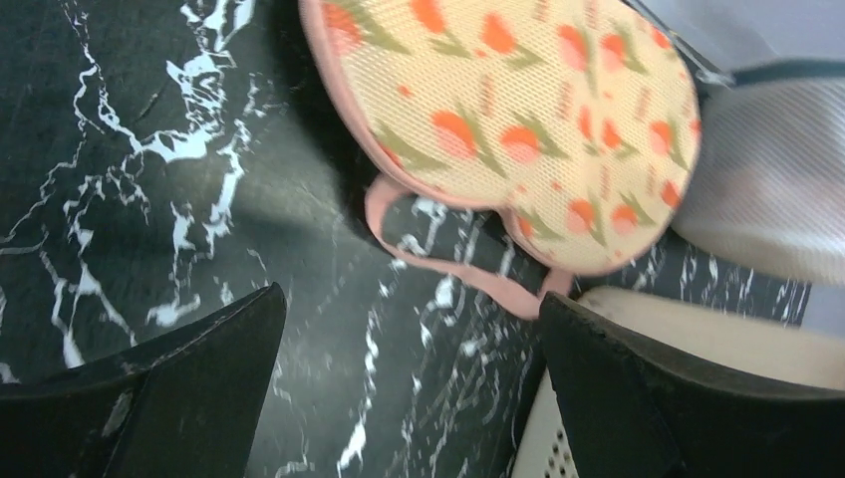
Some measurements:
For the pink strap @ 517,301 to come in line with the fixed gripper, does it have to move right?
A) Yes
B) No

B)

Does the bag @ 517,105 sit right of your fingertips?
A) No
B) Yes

B)

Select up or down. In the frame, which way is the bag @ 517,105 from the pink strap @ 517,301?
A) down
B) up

B)

